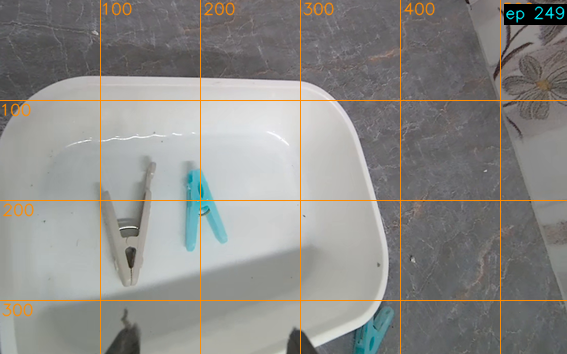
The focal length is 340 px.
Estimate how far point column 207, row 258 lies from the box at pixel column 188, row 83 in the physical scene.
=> 122mm
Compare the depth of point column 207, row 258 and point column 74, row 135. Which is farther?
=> point column 207, row 258
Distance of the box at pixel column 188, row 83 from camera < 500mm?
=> yes
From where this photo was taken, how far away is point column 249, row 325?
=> 250mm
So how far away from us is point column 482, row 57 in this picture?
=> 600mm
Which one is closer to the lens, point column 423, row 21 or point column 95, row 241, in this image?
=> point column 95, row 241
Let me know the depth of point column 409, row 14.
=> 510mm
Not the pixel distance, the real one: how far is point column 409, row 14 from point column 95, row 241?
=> 490mm
